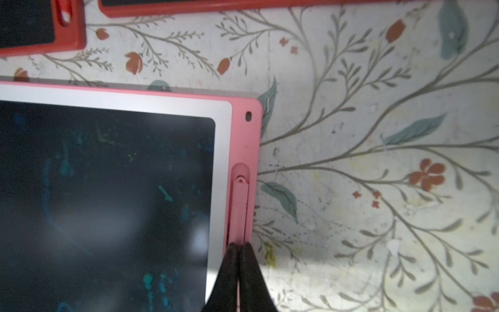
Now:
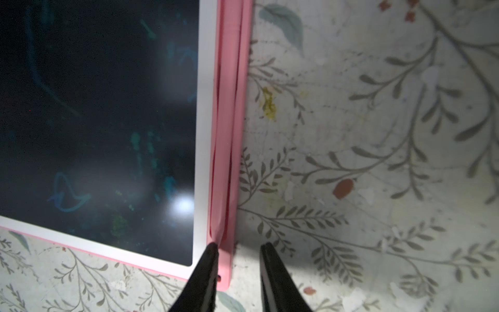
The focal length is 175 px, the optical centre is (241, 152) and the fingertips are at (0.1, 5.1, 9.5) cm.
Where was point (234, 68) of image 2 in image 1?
[241, 235]
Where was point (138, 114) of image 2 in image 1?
[152, 259]
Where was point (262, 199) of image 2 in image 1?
out of view
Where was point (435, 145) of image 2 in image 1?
[401, 295]
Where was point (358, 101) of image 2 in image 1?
[341, 259]
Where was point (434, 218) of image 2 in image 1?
out of view
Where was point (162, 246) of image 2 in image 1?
out of view
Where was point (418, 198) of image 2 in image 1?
out of view
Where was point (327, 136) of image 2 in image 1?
[318, 283]
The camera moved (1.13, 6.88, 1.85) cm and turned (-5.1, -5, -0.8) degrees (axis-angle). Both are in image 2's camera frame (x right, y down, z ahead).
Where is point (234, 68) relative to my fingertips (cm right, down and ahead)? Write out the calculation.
In image 1: (241, 235)
Lens distortion: small, but non-square pixels can throw off triangulation
Depth by eye ≈ 8.4 cm
Right of the camera ≈ -0.4 cm
Down from the camera ≈ -3.7 cm
From the fingertips = (right, down, depth) - fingertips = (-0.4, -3.7, 8.4) - (0.1, 5.1, 9.5) = (-0.5, -8.8, -1.1) cm
Between the fingers? no
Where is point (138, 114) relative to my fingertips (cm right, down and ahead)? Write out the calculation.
In image 1: (152, 259)
Lens distortion: small, but non-square pixels can throw off triangulation
Depth by eye ≈ 9.6 cm
Right of the camera = (x - centre x) * depth / focal length = (138 - 241) * 9.6 / 175 = -5.7 cm
Down from the camera = (y - centre y) * depth / focal length = (114 - 152) * 9.6 / 175 = -2.1 cm
From the fingertips = (right, down, depth) - fingertips = (-5.7, -2.1, 9.6) - (0.1, 5.1, 9.5) = (-5.8, -7.2, 0.1) cm
Between the fingers? no
